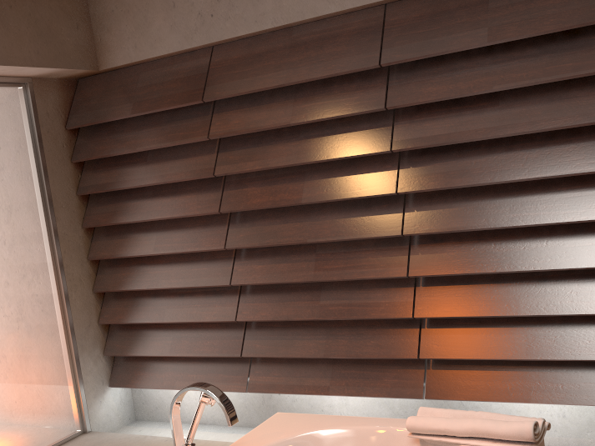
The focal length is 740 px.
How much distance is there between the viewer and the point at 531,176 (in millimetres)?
2973

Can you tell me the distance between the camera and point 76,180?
4287mm

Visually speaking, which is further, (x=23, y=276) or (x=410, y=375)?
(x=23, y=276)

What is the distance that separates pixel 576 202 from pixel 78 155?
8.92ft

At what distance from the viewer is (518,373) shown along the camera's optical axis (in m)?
3.18

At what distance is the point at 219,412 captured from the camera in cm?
420

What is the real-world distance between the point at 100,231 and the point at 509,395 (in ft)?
8.08

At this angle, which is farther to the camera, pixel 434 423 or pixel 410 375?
pixel 410 375

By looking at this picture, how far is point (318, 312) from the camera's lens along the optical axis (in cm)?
359

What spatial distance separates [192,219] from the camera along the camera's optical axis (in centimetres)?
399

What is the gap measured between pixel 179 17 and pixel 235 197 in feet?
3.21

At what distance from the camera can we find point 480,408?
3.41m

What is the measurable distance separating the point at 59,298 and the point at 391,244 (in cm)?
193

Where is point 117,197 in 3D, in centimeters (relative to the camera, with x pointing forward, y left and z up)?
(423, 102, 15)

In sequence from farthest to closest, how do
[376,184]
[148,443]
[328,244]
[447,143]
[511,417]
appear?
1. [148,443]
2. [328,244]
3. [376,184]
4. [447,143]
5. [511,417]

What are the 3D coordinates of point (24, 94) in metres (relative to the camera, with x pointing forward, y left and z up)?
(4.05, 1.48, 0.70)

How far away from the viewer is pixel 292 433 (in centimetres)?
233

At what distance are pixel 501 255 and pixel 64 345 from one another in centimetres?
246

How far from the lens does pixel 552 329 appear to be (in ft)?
10.1

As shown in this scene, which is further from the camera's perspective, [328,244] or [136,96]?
[136,96]

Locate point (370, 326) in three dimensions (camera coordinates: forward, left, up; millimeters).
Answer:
(3522, -351, -493)

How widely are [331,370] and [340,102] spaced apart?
1.31m

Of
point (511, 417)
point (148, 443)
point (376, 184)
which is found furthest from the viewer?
point (148, 443)
